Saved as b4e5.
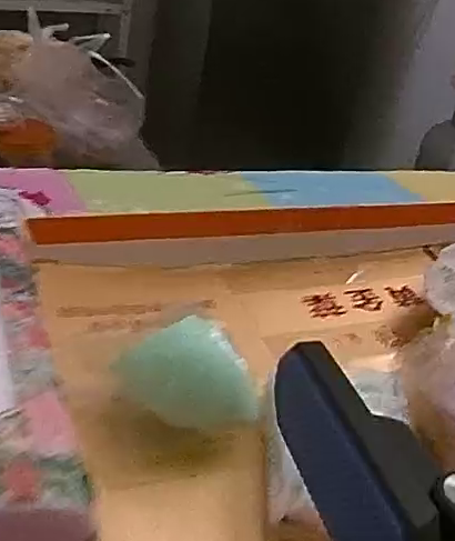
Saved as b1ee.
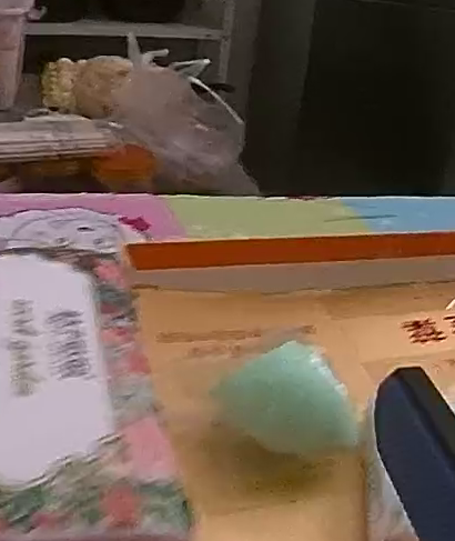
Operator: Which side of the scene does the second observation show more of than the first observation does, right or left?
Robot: Left.
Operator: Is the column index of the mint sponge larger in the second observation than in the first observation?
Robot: Yes.
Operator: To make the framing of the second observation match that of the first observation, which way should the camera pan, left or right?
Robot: Right.
